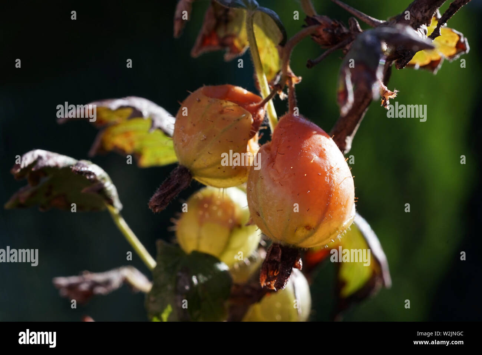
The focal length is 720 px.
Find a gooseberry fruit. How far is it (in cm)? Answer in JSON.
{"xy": [300, 186], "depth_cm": 9.3}
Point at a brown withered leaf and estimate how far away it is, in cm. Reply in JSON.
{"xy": [62, 184], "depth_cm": 12.4}
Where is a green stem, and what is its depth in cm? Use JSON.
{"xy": [260, 70], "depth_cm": 10.6}
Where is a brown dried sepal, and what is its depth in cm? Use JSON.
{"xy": [170, 188], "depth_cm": 10.5}
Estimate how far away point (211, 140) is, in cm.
10.3
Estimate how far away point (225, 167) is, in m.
0.10
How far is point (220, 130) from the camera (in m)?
0.10
